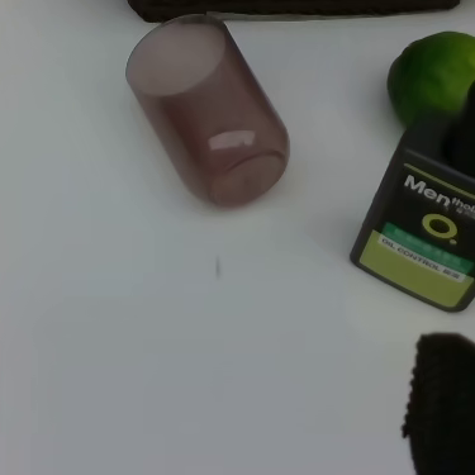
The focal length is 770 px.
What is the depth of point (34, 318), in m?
0.401
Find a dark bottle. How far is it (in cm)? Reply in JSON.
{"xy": [462, 186], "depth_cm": 33.0}
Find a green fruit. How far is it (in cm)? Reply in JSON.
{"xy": [435, 72], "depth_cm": 44.2}
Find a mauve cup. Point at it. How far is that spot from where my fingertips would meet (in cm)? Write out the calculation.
Where the fingertips would meet: at (170, 363), depth ≈ 12.4 cm
Mauve cup: at (221, 129), depth ≈ 40.2 cm
Forward = object depth − fingertip depth = 40.2 − 12.4 = 27.8 cm
Right of the fingertips ≈ 3.4 cm
Down from the fingertips ≈ -5.5 cm
Distance = √(forward² + right² + down²) = √(27.8² + 3.4² + (-5.5)²) = 28.5 cm
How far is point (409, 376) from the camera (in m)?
0.385
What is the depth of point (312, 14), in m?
0.536
